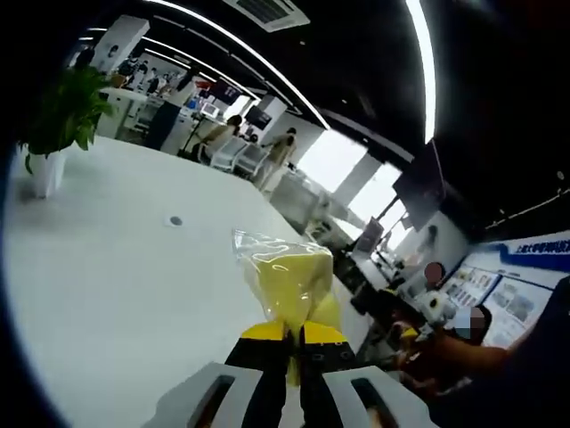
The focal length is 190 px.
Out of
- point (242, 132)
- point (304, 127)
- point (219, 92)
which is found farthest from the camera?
point (304, 127)

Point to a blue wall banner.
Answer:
(534, 254)

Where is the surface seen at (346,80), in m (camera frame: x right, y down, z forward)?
(0.865, -2.497, 2.341)

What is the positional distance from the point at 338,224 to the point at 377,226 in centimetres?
132.7

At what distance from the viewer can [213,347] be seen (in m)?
0.270

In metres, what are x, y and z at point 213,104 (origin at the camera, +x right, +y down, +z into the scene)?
(-1.421, -2.188, 2.545)

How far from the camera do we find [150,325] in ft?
0.706

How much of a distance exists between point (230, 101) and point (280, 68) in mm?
1673

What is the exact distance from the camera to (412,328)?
0.285m

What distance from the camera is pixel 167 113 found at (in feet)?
5.325

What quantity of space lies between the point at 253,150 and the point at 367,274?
8.793 feet

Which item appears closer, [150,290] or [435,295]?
[150,290]

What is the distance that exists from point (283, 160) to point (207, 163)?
1.588 m

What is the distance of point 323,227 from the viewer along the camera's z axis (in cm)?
252.3

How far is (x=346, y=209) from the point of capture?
4119mm

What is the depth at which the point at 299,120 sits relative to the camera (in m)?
5.330

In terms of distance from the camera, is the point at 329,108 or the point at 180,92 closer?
the point at 180,92

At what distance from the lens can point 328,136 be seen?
15.995ft
